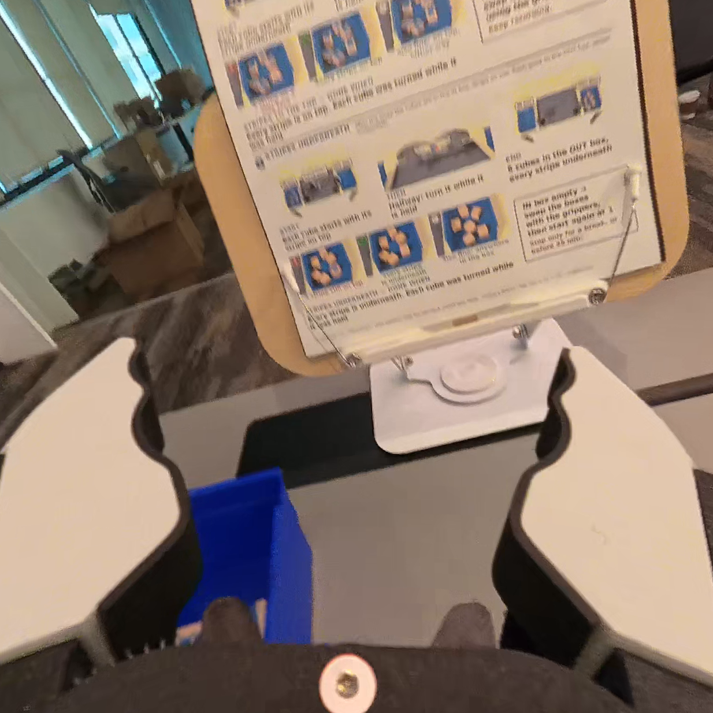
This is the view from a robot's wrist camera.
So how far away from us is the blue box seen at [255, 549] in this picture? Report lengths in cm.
~41.3 cm
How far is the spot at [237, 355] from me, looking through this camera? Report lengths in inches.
~85.4 in
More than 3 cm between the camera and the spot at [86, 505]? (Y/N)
Y
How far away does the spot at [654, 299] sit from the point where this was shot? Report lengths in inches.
~20.7 in
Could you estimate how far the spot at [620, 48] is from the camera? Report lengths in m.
~0.313 m
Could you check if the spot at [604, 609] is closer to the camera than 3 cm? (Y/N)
N
